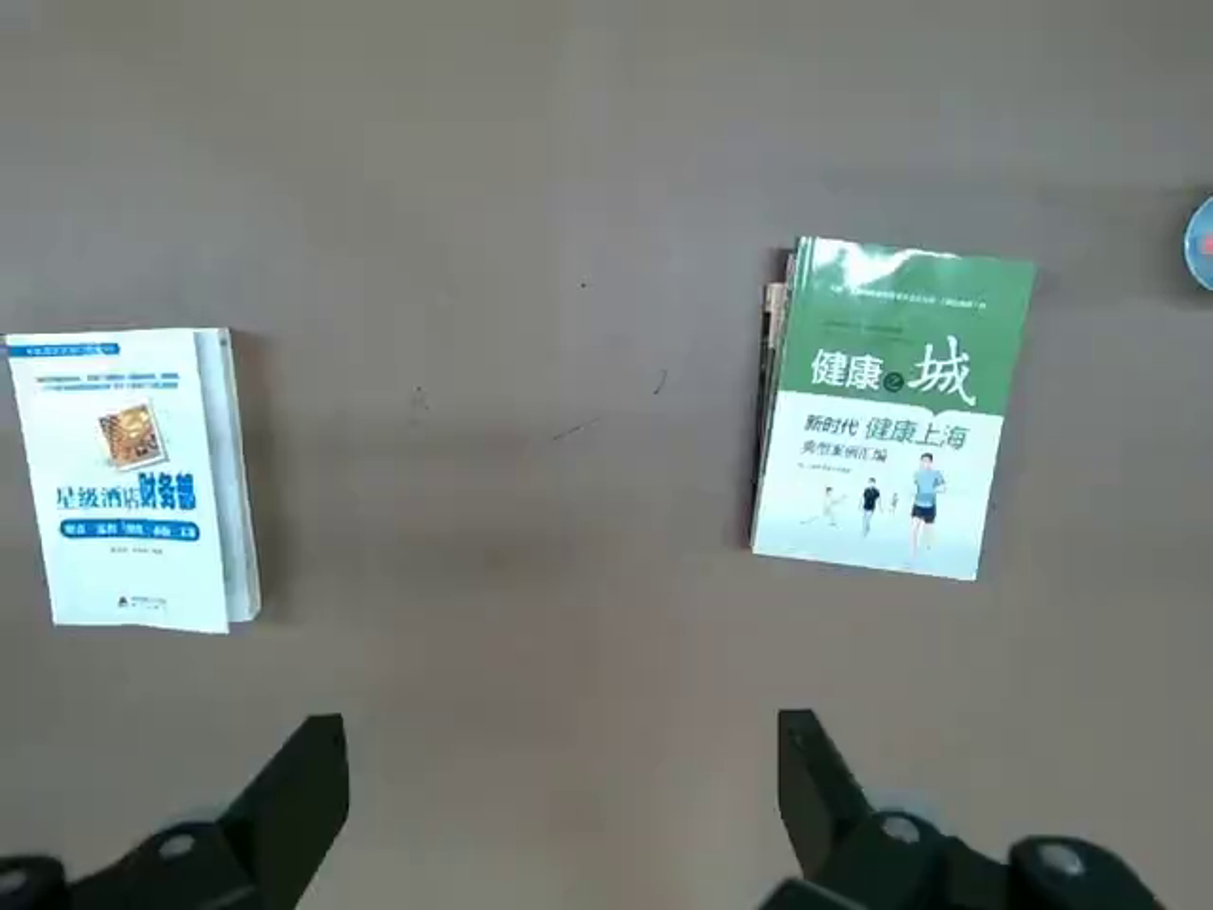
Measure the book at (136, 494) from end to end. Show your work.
True size ≈ 23.3 cm
Opposite edges: (117, 333), (152, 627)
Size in the image = √((152 − 117)² + (627 − 333)²) = 296 px
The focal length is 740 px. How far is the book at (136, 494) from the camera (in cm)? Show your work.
Distance = focal length × true size ÷ size in the image = 740 × 23.3 ÷ 296 = 58.2 cm
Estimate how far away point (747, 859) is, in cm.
64.7
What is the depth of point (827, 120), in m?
0.550
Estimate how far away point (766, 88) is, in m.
0.547
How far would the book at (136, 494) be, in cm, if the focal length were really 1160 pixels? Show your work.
Distance = focal length × true size ÷ size in the image = 1160 × 23.3 ÷ 296 = 91.3 cm
